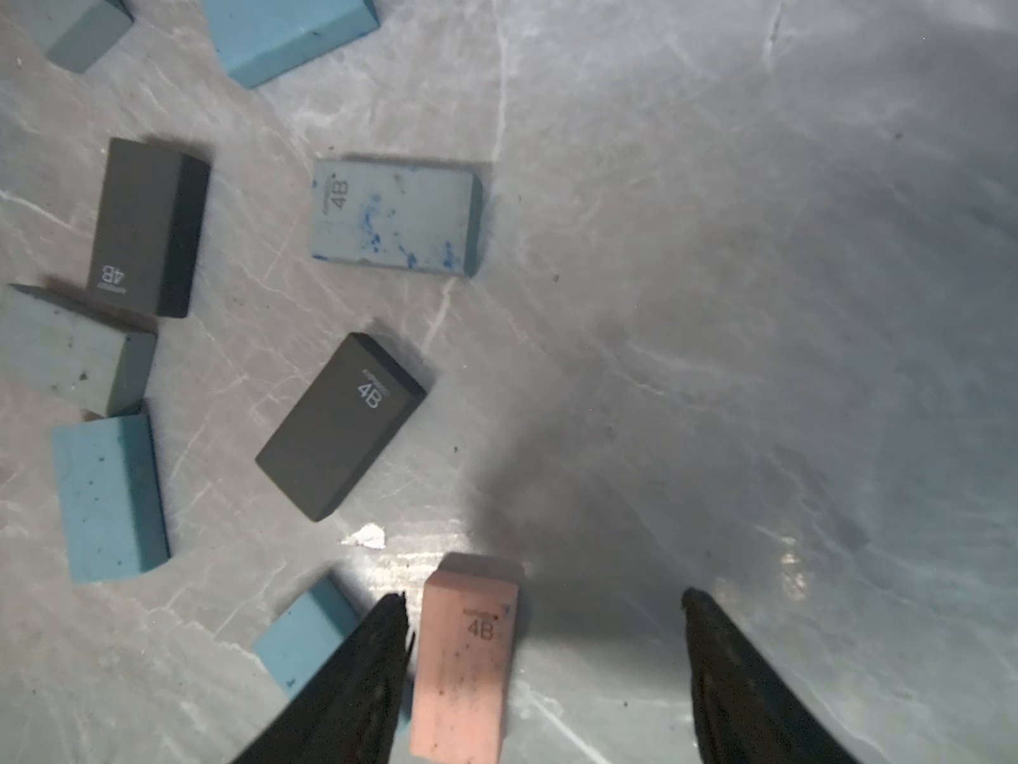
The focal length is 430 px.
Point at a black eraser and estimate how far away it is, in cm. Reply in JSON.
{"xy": [362, 396], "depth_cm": 11.5}
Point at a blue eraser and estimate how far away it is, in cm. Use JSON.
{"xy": [103, 452], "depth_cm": 12.6}
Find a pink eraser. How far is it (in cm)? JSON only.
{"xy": [467, 619], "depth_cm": 11.4}
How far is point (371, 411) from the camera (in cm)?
11.5
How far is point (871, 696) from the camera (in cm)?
11.0
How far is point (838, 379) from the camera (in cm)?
10.9
